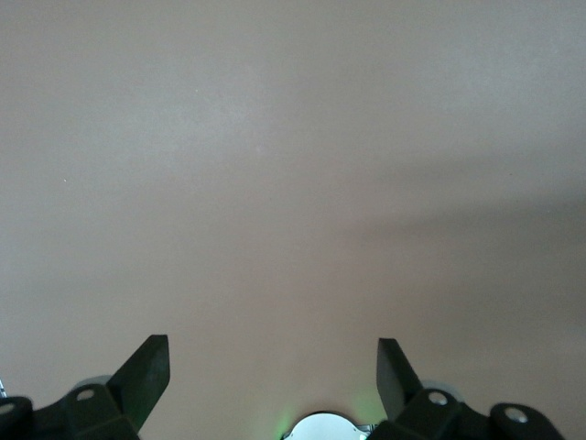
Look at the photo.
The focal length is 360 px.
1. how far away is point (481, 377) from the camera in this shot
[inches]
26.4
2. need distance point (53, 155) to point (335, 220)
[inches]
19.7
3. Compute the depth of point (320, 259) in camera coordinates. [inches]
24.8
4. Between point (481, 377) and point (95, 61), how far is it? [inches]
34.6
